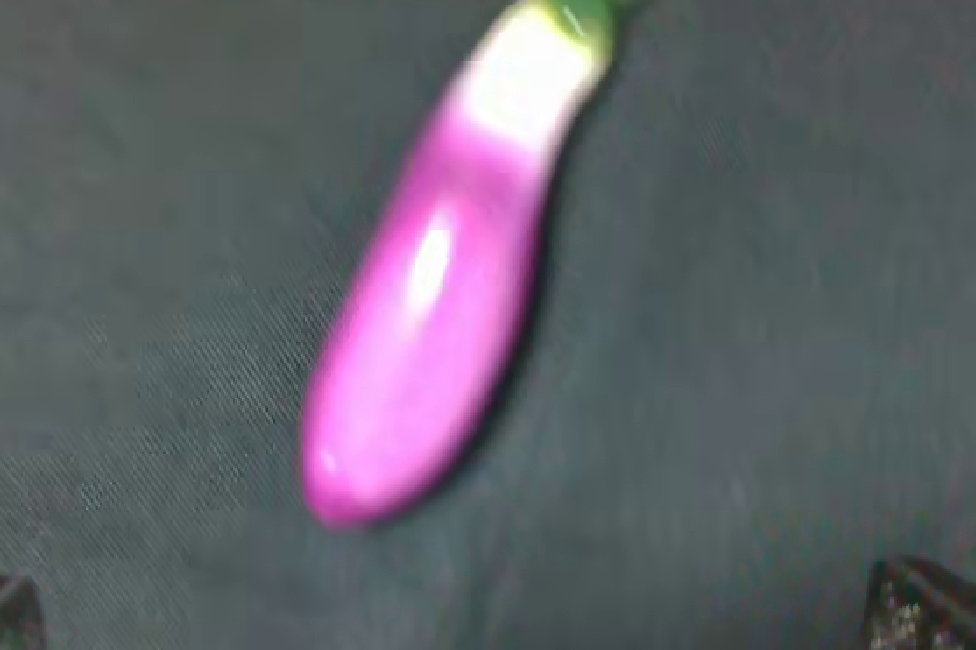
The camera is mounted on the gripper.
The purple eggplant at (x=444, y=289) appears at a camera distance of 322 mm.
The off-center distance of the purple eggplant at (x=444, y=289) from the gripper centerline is 11 mm to the right.
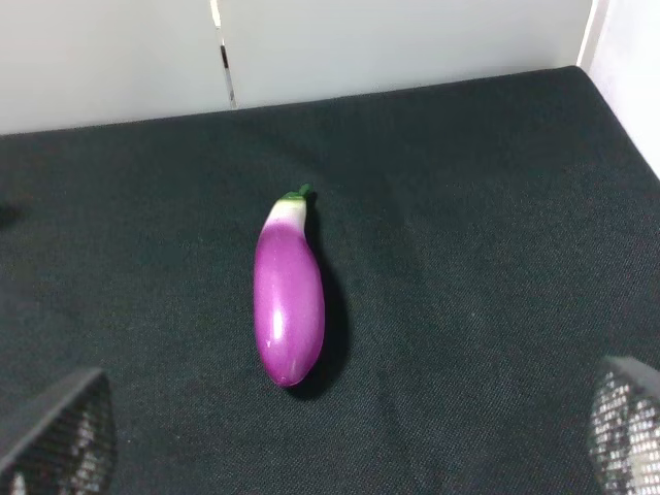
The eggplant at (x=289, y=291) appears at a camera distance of 436 mm.
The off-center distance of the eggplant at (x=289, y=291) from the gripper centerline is 23 mm to the left.
